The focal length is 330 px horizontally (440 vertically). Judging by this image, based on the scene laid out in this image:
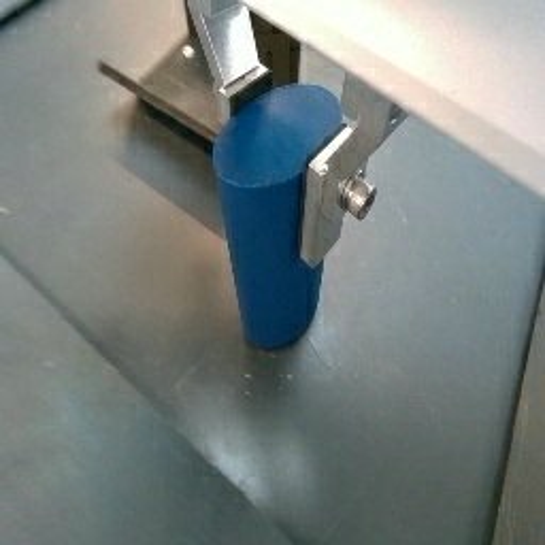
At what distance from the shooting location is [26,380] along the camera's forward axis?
0.506 ft

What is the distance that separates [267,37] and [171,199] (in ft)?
0.423

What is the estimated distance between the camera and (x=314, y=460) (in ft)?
0.575

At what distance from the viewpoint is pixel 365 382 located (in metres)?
0.192

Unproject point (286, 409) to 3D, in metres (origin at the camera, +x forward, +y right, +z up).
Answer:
(0.186, 0.011, -0.058)

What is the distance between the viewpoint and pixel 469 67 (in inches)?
2.51

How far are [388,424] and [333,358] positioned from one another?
40 millimetres

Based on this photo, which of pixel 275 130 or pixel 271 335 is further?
pixel 271 335

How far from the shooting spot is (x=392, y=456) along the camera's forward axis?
0.176 metres

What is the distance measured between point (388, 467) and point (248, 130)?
145 millimetres

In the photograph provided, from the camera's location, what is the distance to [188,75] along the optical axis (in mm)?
291

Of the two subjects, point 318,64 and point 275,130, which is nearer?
point 275,130

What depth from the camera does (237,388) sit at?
0.191m

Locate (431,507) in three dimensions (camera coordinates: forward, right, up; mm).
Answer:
(166, 83, -89)

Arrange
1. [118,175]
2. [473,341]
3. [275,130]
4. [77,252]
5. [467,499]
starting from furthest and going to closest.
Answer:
[118,175] > [77,252] > [473,341] > [467,499] > [275,130]

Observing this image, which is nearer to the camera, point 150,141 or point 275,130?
point 275,130

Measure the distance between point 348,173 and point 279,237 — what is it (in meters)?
0.034

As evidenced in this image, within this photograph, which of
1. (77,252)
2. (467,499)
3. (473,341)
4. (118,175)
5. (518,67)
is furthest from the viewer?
(118,175)

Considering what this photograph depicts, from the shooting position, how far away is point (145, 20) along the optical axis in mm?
338

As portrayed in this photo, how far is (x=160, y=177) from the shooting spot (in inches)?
10.01

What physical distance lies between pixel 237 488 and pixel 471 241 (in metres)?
0.196

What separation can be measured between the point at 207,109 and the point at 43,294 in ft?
0.523

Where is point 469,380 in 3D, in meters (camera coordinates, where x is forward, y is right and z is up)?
(0.191, 0.118, -0.047)
